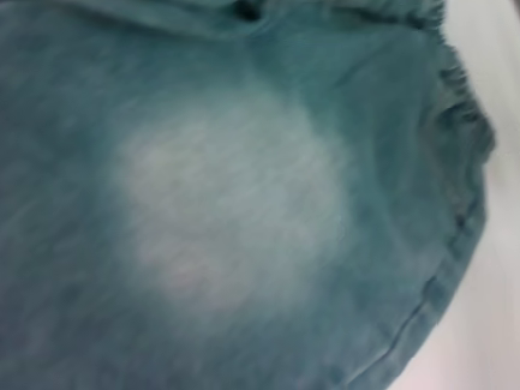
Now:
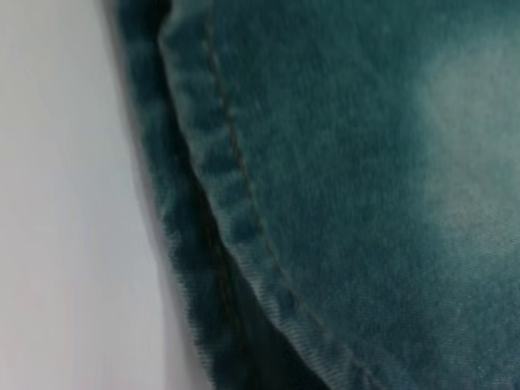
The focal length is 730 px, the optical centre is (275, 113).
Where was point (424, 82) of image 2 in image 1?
[120, 161]
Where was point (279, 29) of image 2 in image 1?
out of view
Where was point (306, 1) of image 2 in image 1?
out of view
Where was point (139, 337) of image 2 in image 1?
out of view
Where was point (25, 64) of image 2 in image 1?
out of view
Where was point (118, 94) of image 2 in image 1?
out of view
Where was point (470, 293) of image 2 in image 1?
[206, 347]
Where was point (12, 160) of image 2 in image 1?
out of view
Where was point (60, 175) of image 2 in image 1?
out of view
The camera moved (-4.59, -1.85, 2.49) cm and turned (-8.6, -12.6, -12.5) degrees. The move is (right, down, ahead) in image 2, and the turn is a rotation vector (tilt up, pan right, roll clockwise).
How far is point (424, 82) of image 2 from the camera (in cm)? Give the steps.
In image 1: (120, 161)
Lens distortion: small
With the camera's turn undone = (120, 161) rotated by (8.6, 12.6, 12.5) degrees = (287, 35)
Disparity in x = 287 - 424 = -137 px
Pixels from centre = 287 - 275 = 12 px
Depth = (focal length * move right - pixels from centre * move ahead) / disparity = (730 * (-4.59) - 12 * 2.49) / (-137) = (-3350.7 - 29.88) / (-137) = -3380.58 / (-137) = 24.7 cm
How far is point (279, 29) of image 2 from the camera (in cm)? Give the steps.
In image 1: out of view, so can't triangulate
Estimated depth ~ 19.7 cm
